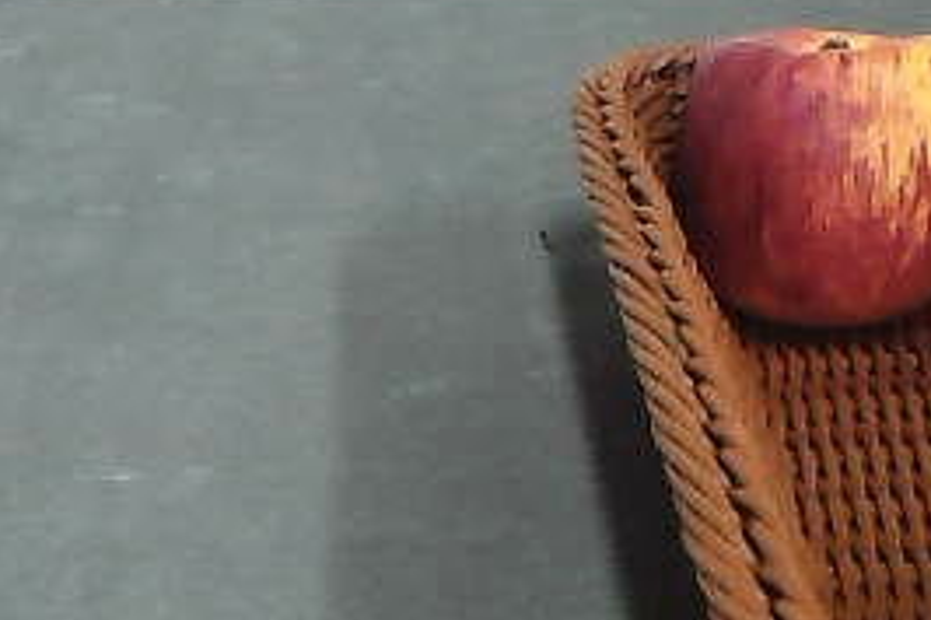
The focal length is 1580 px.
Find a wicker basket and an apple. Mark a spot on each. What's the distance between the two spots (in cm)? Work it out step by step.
Wicker basket: at (880, 488), depth: about 33.9 cm
Apple: at (831, 141), depth: about 35.8 cm
Difference across the image: about 7.8 cm
Depth difference = 35.8 - 33.9 = 1.9 cm
Distance = sqrt(difference across the image^2 + depth difference^2) = sqrt(7.8^2 + 1.9^2) = 8.0 cm
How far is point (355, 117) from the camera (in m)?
0.566
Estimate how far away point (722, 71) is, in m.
0.383
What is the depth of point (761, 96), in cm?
36.8
